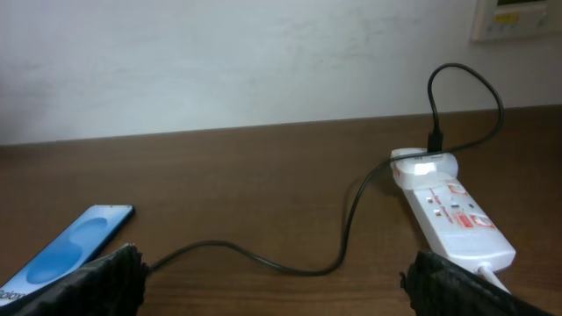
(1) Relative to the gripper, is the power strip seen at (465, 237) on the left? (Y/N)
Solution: N.
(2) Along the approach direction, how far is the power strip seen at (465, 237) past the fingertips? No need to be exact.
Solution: About 0.15 m.
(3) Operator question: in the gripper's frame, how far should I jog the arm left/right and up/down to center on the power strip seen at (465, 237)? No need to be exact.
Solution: Right by 0.18 m, then down by 0.11 m.
